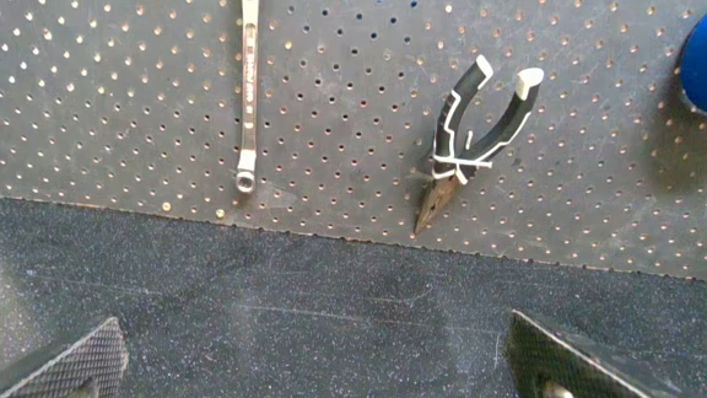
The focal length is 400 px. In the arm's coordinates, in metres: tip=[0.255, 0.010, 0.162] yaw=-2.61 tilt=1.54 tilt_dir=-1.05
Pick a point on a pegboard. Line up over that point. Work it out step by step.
Pegboard: pixel (84, 59)
Spot straight below the gripper: below the picture
Offset right in the picture ≈ -0.199 m
Offset up in the picture ≈ 0.257 m
Picture right, in the arm's axes = (cos(yaw), sin(yaw)) = (cos(-2.61), sin(-2.61)) = (-0.862, -0.507)
Picture up, in the arm's axes = (-sin(yaw), cos(yaw)) = (0.507, -0.862)
Move = offset right × picture right + offset up × picture up = -0.199 × (-0.862, -0.507) + 0.257 × (0.507, -0.862) = (0.302, -0.121) m
Goal = tip + move = (0.255, 0.010) + (0.302, -0.121) = (0.557, -0.111) m
Length of the move = √(0.302² + (-0.121)²) = 0.325 m
Already lined up (within 0.02 m)? 0.325 ≥ 0.02, so no
